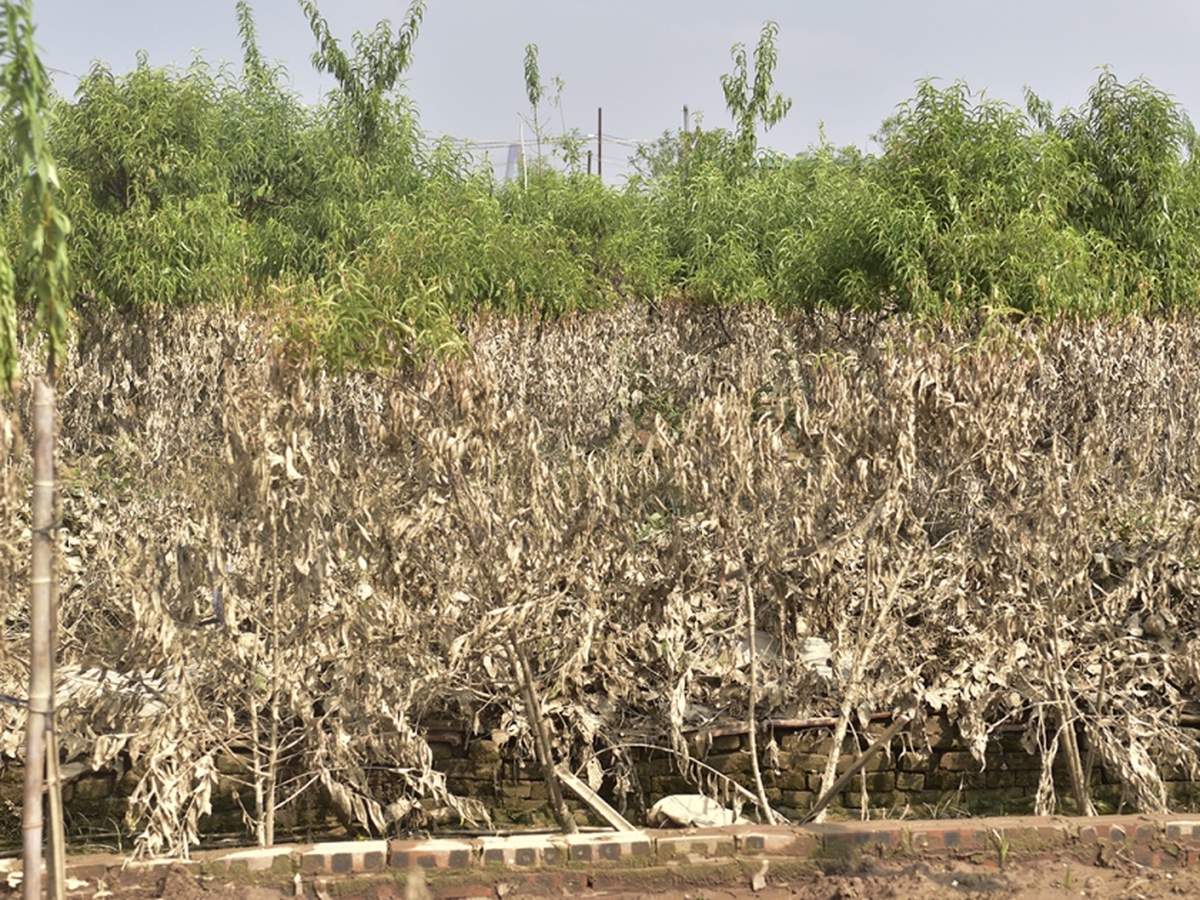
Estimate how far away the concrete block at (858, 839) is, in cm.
503.1
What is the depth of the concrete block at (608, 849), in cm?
500.4
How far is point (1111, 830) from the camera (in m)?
5.090
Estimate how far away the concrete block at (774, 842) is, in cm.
502.3
